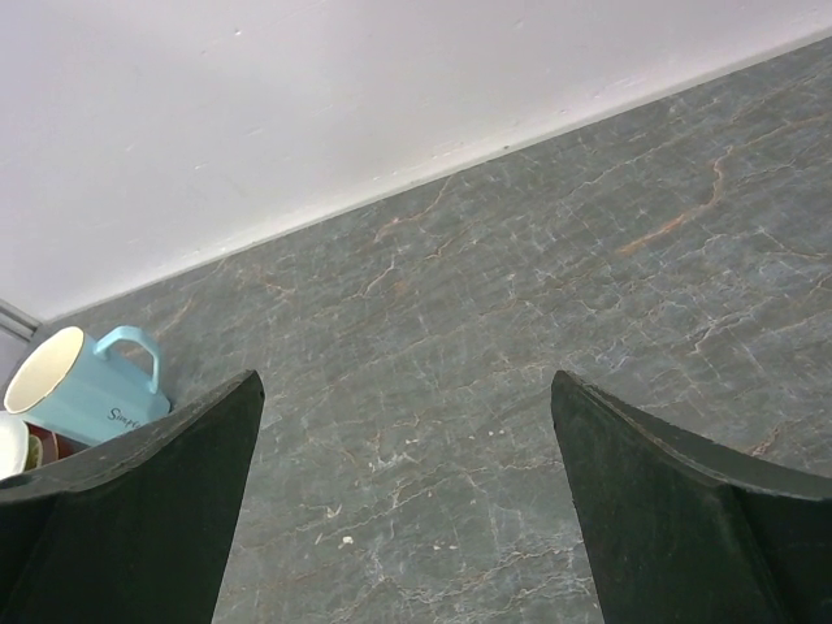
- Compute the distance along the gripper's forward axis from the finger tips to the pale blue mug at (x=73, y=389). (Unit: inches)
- Around 5.4 inches
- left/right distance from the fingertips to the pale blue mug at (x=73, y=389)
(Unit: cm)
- 27.1 centimetres left
